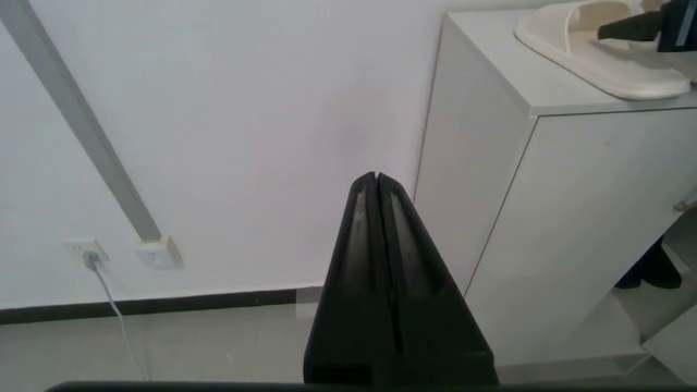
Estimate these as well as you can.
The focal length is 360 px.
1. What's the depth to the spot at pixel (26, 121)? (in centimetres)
Roughly 55.9 cm.
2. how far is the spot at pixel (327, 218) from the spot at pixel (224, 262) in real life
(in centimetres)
Roughly 28.6 cm.
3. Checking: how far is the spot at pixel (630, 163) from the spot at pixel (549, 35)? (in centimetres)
Roughly 15.2 cm.
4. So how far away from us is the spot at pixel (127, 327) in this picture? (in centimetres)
Roughly 95.4 cm.
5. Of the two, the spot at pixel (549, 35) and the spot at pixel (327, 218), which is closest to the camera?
The spot at pixel (549, 35).
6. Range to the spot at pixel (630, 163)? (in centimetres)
Roughly 33.9 cm.
